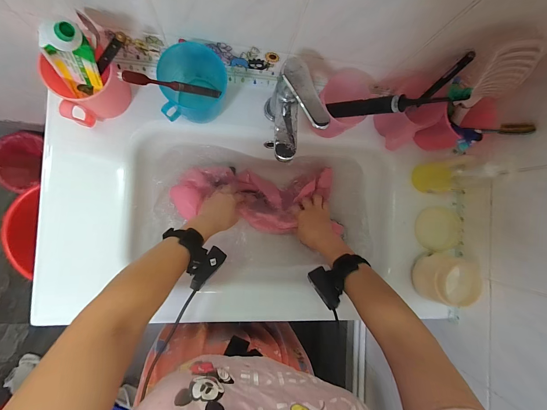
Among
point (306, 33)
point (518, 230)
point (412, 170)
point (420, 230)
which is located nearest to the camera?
point (306, 33)

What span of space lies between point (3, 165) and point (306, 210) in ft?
3.846

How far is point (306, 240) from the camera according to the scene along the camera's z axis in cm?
52.2

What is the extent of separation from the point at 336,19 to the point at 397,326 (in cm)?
42.3

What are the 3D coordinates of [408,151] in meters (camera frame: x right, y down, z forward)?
(0.269, -0.108, 0.528)

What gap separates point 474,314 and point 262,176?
1.658ft

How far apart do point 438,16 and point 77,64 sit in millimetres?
497

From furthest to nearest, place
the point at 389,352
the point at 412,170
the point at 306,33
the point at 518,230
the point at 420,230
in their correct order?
the point at 420,230, the point at 412,170, the point at 518,230, the point at 306,33, the point at 389,352

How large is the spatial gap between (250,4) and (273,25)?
0.149 ft

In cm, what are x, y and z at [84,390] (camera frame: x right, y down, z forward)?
(-16.0, 15.7, 22.2)

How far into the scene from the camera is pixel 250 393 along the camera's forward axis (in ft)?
0.846

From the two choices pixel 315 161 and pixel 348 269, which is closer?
pixel 348 269

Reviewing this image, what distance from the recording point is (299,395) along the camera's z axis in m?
0.260

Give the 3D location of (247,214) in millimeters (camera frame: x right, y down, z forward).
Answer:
(-55, 21, 565)

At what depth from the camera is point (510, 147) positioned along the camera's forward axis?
473 millimetres

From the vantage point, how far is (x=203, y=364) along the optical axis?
0.278m

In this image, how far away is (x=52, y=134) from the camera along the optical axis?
0.441 meters

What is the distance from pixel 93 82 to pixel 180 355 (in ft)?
1.507

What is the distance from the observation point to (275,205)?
0.576 metres

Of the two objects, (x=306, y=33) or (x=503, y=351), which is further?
(x=503, y=351)

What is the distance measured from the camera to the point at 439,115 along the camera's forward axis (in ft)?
1.489

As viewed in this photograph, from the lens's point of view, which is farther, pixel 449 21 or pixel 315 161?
pixel 315 161

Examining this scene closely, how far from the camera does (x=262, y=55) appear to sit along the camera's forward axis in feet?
1.458
